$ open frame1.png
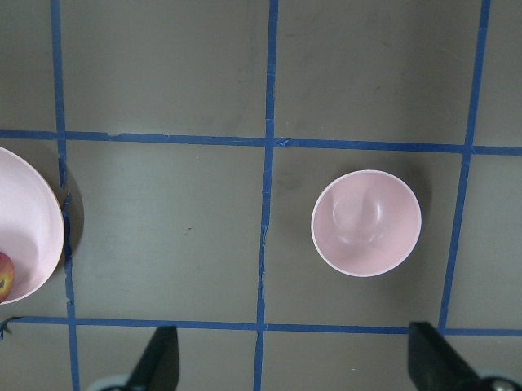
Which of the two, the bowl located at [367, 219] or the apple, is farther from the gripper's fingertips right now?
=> apple
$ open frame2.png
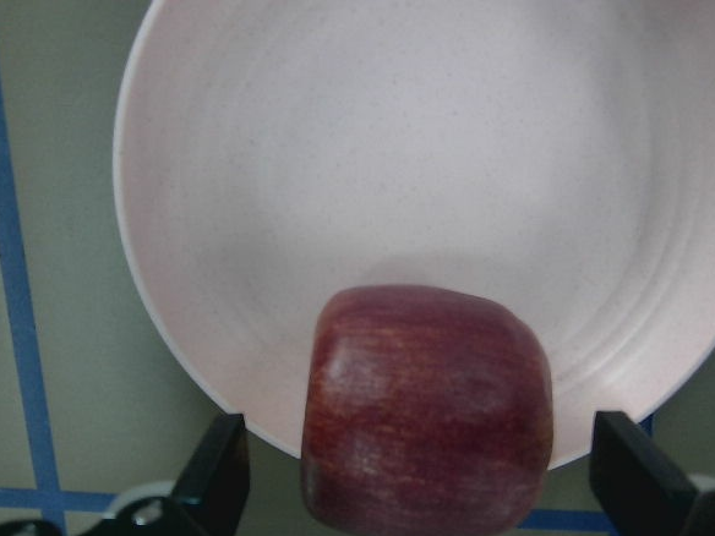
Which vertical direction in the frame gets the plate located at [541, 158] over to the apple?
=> down
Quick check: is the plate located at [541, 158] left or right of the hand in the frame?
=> right
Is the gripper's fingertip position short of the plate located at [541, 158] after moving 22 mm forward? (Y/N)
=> Y
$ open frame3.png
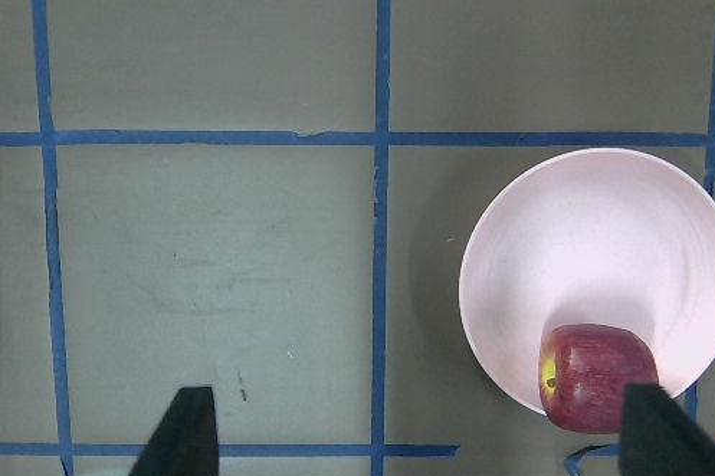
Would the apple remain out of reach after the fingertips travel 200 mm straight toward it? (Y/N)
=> Y
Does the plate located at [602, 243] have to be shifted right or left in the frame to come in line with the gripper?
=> left
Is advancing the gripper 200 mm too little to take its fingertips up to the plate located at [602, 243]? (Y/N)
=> Y
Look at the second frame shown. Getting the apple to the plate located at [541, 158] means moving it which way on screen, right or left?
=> right
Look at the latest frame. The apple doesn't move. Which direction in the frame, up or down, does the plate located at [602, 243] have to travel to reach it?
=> down
